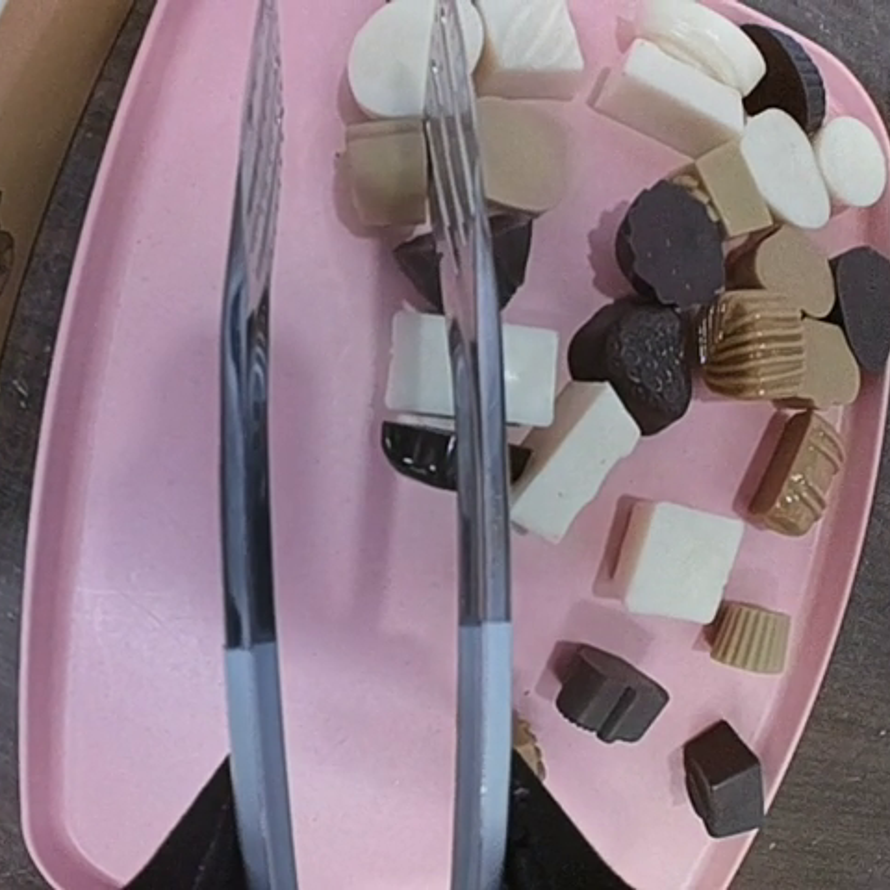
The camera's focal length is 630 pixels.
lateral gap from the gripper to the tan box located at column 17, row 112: left: 78 millimeters
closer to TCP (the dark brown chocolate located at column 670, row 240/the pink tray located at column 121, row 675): the pink tray
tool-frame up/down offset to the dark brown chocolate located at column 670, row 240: up: 78 millimeters
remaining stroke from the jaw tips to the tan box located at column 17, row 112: 68 millimeters
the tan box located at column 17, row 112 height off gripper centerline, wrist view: up: 108 millimeters
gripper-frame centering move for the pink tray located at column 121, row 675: left: 64 millimeters and down: 27 millimeters
